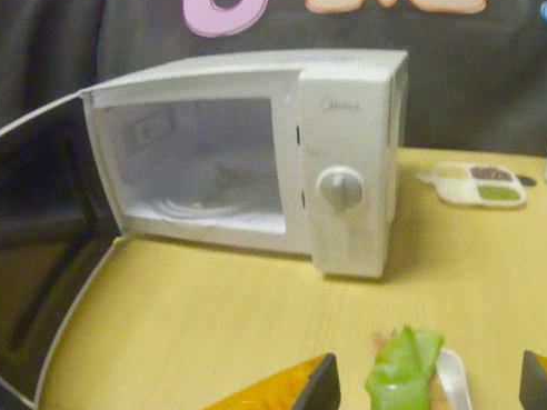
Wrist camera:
The spot at column 153, row 317 is at a depth of 40.1 cm.
The nearer to the camera, of the spot at column 352, row 251 and the spot at column 211, row 383, is the spot at column 211, row 383.
The distance separating the spot at column 140, row 83 and the spot at column 211, row 383 is roughly 39.2 cm.
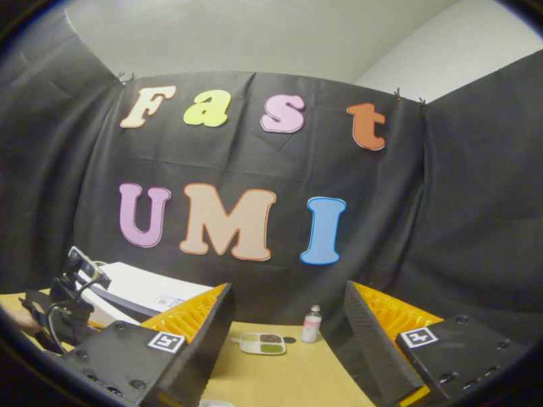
The spot at column 372, row 96 is at a depth of 88.9 cm.
The nearer to the camera, of the spot at column 357, row 155 and the spot at column 445, row 287, is the spot at column 445, row 287.
The distance separating the spot at column 445, row 287 and the spot at column 372, row 96 is roughly 106.5 cm.
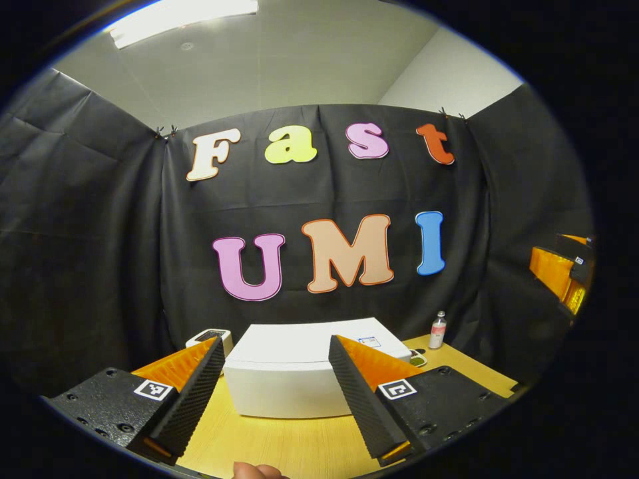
The spot at column 128, row 377 is at a depth of 4.4 cm.
The nearer to the camera, of the spot at column 370, row 95 and the spot at column 110, row 211, is the spot at column 110, row 211.
The distance separating the spot at column 300, row 299 and the spot at column 370, row 95 is roughly 215.3 cm.
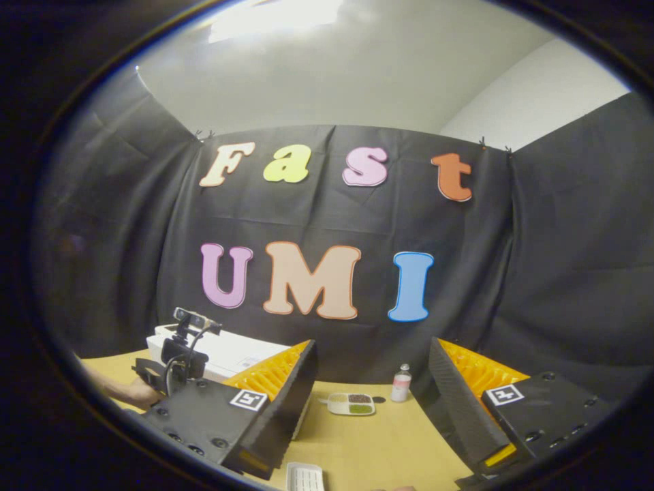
The spot at column 336, row 93 is at a depth of 156.1 cm.
The nearer to the camera, of the spot at column 313, row 127 and the spot at column 527, row 234, is the spot at column 527, row 234.
The distance separating the spot at column 376, row 338 and the spot at column 367, row 98 is roughly 215.9 cm.
